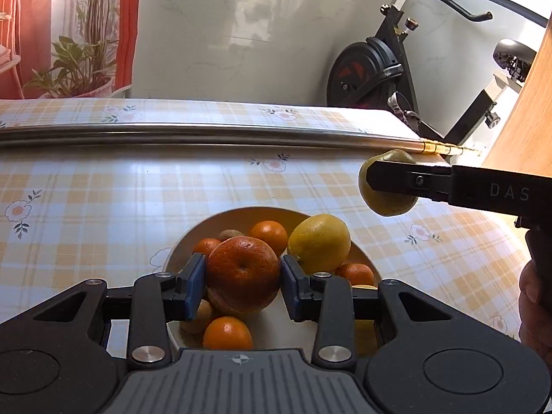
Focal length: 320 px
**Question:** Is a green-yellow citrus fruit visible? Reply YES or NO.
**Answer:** YES

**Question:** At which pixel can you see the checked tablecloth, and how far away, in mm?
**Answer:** (56, 196), 298 millimeters

